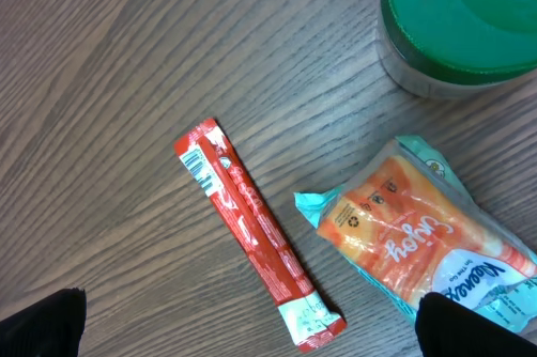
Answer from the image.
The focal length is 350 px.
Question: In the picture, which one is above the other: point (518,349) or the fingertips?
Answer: In the picture, the fingertips are above point (518,349).

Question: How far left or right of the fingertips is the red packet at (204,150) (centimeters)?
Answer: Should be 3.1 centimeters to the left.

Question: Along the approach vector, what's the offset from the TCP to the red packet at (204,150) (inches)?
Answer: About 5.4 inches.

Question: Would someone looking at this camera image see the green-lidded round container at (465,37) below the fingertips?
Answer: No.

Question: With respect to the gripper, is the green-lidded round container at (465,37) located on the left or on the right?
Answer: Right for the green-lidded round container at (465,37).

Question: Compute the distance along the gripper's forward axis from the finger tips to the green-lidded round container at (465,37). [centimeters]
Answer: About 4.3 centimeters.

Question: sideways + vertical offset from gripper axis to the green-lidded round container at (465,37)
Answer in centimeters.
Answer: Go 6.5 centimeters to the right and 6.7 centimeters up.

